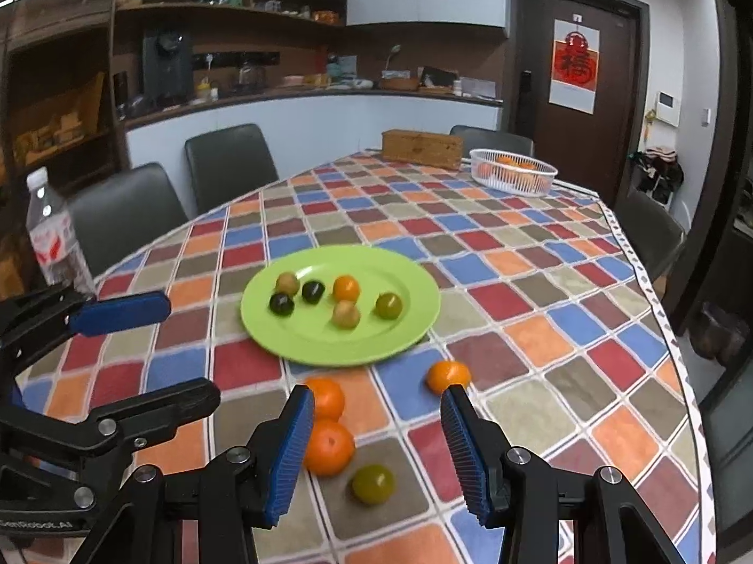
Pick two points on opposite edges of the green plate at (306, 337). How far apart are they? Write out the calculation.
Real size ~ 21.4 cm
Edge pixels: (240, 305), (439, 305)
Apparent size = 439 - 240 = 199 px
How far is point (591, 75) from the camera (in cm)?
148.3
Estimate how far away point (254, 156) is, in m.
1.148
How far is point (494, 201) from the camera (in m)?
0.707
